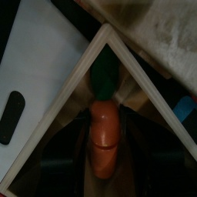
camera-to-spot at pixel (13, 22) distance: 13.6cm
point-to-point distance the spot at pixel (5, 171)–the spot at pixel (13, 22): 17.7cm
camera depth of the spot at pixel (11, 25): 13.7cm
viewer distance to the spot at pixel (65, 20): 13.5cm
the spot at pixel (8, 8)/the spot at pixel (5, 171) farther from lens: the spot at pixel (5, 171)
